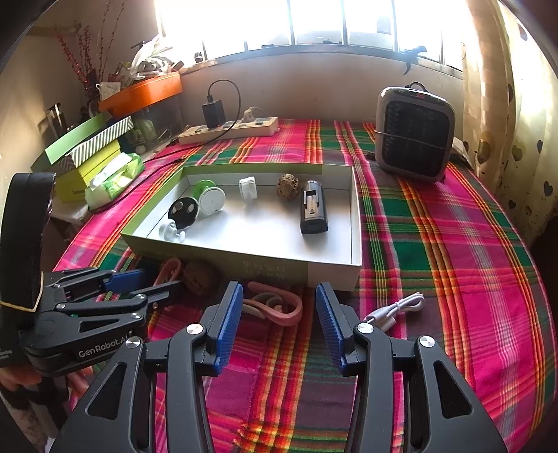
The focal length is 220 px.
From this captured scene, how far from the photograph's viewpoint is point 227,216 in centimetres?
24.4

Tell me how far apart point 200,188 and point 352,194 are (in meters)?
0.18

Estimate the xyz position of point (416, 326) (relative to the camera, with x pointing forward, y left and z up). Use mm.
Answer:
(131, -109, -73)

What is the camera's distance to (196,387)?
1.92 inches

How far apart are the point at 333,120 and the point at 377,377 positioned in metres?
0.60

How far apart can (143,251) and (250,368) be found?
0.16 meters

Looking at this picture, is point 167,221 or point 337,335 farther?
point 167,221

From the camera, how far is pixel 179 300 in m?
0.17

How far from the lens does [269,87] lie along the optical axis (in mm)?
499

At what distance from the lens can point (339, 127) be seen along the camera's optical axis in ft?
1.49

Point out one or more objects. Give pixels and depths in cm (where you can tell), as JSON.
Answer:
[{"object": "white cable", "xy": [396, 311]}, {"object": "grey heater", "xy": [415, 133], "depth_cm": 22.0}, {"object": "black charger", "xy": [214, 114], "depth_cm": 44.4}, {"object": "green-rimmed white box", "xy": [327, 276]}, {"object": "tissue pack", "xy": [111, 179], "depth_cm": 31.1}]

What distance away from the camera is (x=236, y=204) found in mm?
261

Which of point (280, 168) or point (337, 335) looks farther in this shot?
point (280, 168)

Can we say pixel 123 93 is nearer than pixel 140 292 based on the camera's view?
No

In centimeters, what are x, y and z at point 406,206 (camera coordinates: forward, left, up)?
(23.0, -15.9, 3.4)

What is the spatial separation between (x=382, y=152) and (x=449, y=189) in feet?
0.41

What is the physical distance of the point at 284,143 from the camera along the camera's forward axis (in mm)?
394

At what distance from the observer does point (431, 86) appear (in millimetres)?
354
